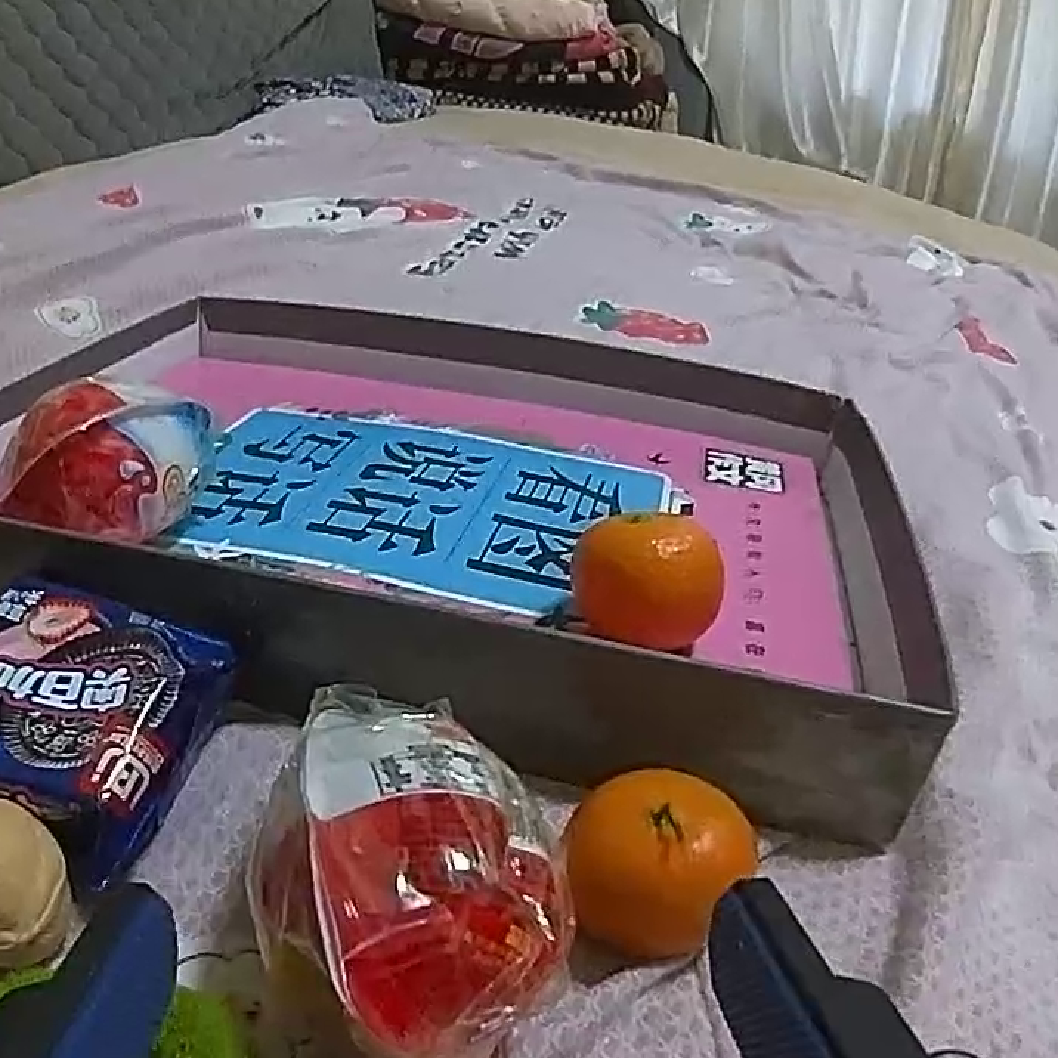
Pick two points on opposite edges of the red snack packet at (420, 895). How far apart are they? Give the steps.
True size ≈ 5.2 cm
Edges: (285, 771), (540, 1006)
Size in pixels = √((540 - 285)² + (1006 - 771)²) = 347 px
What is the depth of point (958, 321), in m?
0.588
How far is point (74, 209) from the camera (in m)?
0.627
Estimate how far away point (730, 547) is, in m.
0.283
